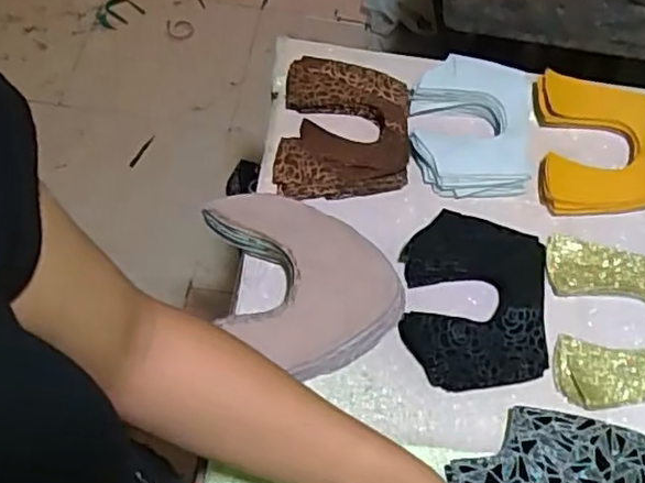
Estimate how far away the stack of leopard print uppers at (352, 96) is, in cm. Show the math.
Edge pixels: (335, 60), (335, 200)
Real span ≈ 14.4 cm
Span in the image = 200 - 60 = 140 px
Focal length ≈ 690 px
Distance from the camera = focal length · real span / span in the image = 690 · 14.4 / 140 = 71.0 cm
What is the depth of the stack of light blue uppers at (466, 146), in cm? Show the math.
Edge pixels: (465, 56), (465, 198)
Real span ≈ 14.9 cm
Span in the image = 198 - 56 = 142 px
Distance from the camera = focal length · real span / span in the image = 690 · 14.9 / 142 = 72.4 cm
